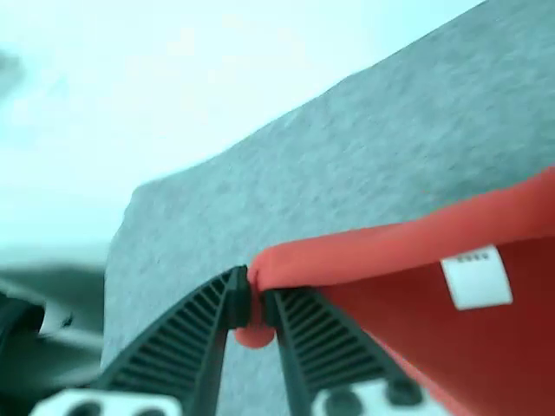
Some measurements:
**Question:** What's the depth to point (205, 74) (meters)?
**Answer:** Approximately 0.421 m.

**Question:** How much distance lies between point (272, 66) and point (239, 141), point to point (meters)?
**Answer:** Approximately 0.107 m.

**Question:** Can you see whether point (239, 141) or point (272, 66) is farther from the camera?
**Answer:** Point (239, 141).

**Question:** Work out how far point (130, 19) is from point (205, 74). I need it in meters.
**Answer:** Approximately 0.087 m.

**Question:** Depth reading at point (171, 72) (meters)?
**Answer:** Approximately 0.416 m.

**Question:** distance camera point (22, 119)
I need it in meters.
**Answer:** Approximately 0.453 m.

